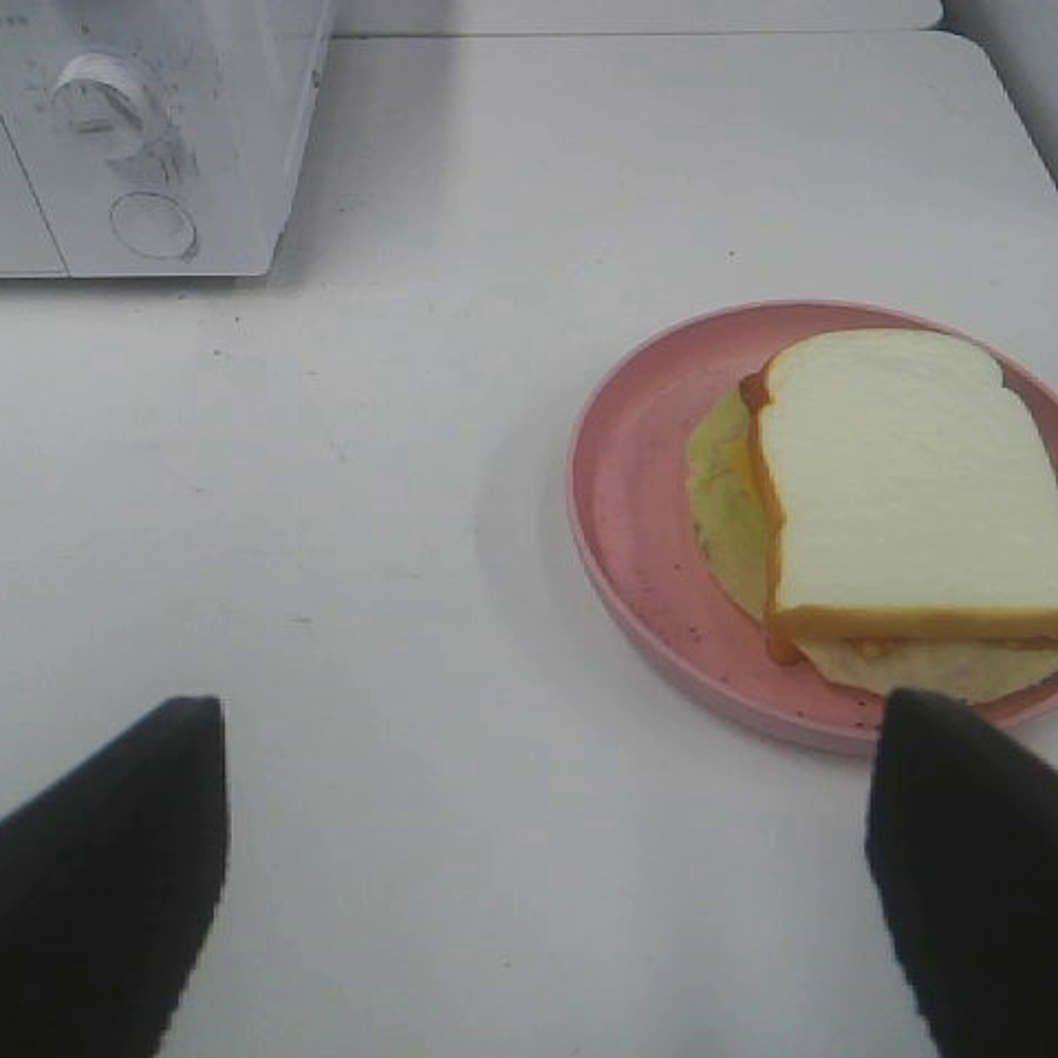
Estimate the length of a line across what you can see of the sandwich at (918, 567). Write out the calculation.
True span ~ 14.4 cm
Endpoints: (780, 354), (1002, 696)
Span in the image = sqrt((1002 - 780)**2 + (696 - 354)**2) = 408 px
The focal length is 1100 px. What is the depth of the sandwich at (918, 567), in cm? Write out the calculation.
Depth = focal length * true span / span in the image = 1100 * 14.4 / 408 = 38.8 cm
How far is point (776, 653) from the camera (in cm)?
37.4
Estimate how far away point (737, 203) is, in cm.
56.2
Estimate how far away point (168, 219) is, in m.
0.484
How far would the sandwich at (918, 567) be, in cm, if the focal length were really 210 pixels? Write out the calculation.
Depth = focal length * true span / span in the image = 210 * 14.4 / 408 = 7.4 cm
